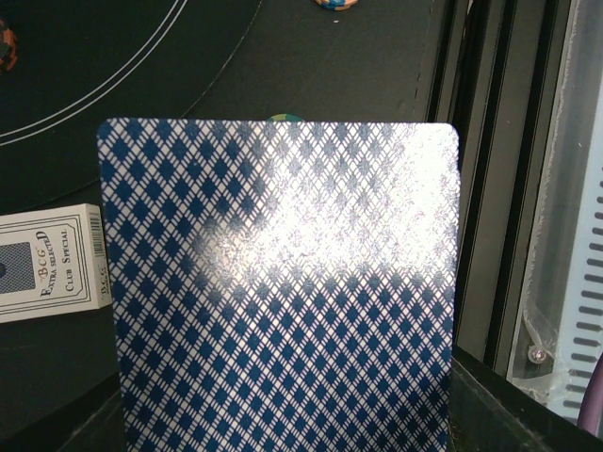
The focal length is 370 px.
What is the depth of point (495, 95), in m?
0.259
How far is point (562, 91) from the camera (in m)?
0.258
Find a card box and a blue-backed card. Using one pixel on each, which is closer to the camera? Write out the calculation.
Card box: pixel (52, 264), depth ≈ 22.1 cm
Blue-backed card: pixel (283, 282), depth ≈ 6.7 cm
Depths: 6.7 < 22.1
Closer to the camera: blue-backed card
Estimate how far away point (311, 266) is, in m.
0.067
